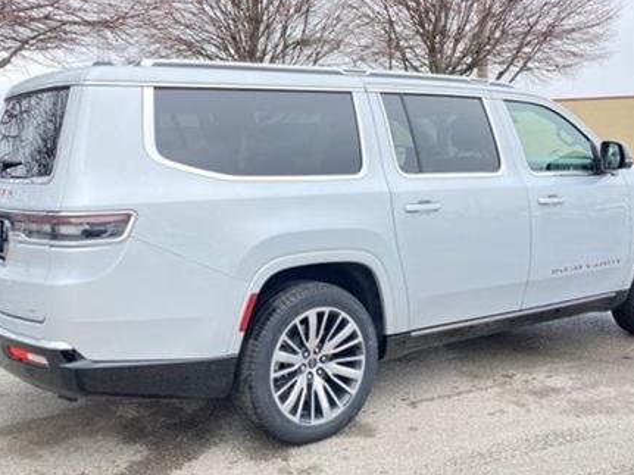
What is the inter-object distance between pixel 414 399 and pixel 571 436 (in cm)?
94

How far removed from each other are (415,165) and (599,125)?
23.6 meters

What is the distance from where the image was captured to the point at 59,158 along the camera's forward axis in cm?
297

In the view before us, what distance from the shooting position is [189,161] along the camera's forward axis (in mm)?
3157

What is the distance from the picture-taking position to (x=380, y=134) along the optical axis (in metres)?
3.82

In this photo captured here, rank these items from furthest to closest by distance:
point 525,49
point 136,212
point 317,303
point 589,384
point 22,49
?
point 525,49
point 22,49
point 589,384
point 317,303
point 136,212

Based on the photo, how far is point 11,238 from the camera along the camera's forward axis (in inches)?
124

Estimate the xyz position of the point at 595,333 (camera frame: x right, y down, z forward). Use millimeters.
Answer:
(2306, 794, 5742)

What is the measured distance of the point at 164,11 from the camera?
1160cm

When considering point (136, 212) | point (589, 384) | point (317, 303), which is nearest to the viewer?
point (136, 212)

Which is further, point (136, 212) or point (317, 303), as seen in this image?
point (317, 303)

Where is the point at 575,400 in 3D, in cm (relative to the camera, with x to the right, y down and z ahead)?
(157, 99, 419)

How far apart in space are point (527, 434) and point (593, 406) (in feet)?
2.11

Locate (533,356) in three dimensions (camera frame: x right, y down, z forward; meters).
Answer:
(1.60, 0.88, 5.10)

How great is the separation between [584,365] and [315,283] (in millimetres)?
2382

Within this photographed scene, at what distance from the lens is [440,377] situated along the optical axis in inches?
183

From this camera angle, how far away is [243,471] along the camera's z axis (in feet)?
10.7

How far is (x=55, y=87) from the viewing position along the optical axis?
321 centimetres

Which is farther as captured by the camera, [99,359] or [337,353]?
[337,353]

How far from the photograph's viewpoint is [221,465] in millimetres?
3334

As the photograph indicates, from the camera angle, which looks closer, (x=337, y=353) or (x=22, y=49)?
(x=337, y=353)

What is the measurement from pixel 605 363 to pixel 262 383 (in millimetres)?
2789

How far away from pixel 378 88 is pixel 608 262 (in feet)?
7.26
